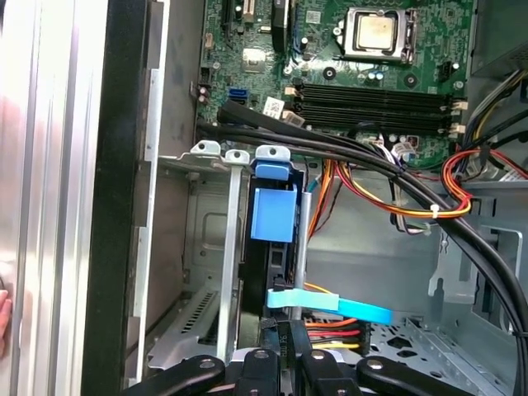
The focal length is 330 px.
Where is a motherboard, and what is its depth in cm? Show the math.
Pixel: (349, 63)
Endpoints: (201, 67), (464, 85)
Apparent span = √((464 - 201)² + (85 - 67)²) = 264 px
Real span ≈ 24.4 cm
Distance = focal length × real span / apparent span = 330 × 24.4 / 264 = 30.5 cm
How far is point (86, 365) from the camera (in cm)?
15.3
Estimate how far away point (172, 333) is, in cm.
21.1
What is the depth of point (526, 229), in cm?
21.2
